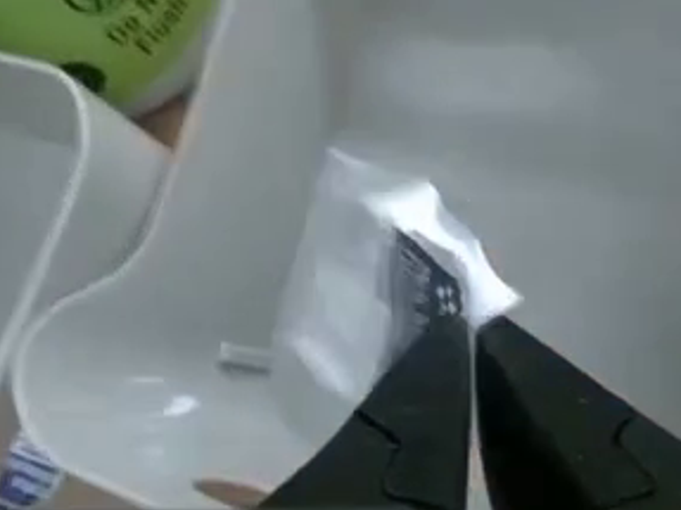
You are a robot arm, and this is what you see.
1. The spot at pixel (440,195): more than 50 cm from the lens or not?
no
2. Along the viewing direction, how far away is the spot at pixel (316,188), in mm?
approx. 234 mm
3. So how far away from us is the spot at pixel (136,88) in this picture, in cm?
approx. 26 cm
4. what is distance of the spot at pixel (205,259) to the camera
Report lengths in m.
approx. 0.20 m
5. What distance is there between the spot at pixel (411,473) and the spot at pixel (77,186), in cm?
approx. 13 cm
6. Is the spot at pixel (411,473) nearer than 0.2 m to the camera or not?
yes
